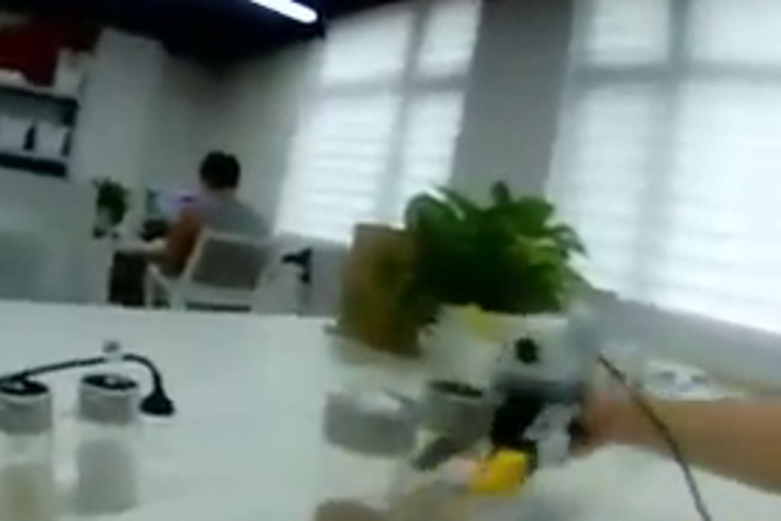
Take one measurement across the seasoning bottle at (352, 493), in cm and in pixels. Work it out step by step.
Actual size ~ 4.2 cm
Endpoints: (319, 489), (391, 498)
Apparent size = sqrt((391 - 319)**2 + (498 - 489)**2) = 73 px
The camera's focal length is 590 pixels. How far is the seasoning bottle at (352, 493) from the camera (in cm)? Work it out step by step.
Distance from the camera = focal length * actual size / apparent size = 590 * 4.2 / 73 = 33.9 cm
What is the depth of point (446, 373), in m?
1.078
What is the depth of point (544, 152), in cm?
291.7
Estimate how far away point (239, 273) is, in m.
2.757
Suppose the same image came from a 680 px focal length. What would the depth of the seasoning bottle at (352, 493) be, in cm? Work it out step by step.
Distance from the camera = focal length * actual size / apparent size = 680 * 4.2 / 73 = 39.1 cm
